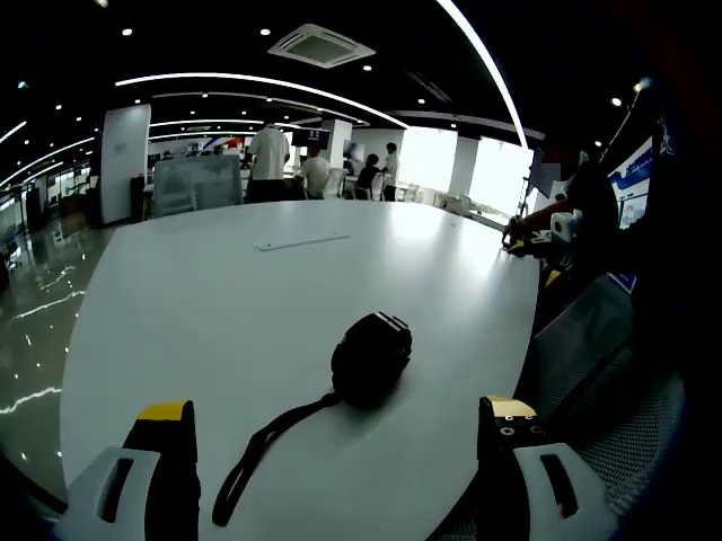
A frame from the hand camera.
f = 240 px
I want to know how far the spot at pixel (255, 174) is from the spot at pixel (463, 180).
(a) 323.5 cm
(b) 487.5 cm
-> b
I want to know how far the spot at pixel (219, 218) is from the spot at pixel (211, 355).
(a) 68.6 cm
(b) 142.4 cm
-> a
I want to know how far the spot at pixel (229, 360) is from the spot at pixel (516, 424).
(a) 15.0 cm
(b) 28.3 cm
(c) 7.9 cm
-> b
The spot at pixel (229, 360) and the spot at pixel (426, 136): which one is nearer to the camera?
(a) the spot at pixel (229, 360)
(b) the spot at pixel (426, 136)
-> a
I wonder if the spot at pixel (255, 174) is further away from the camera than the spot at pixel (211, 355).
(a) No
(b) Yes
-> b
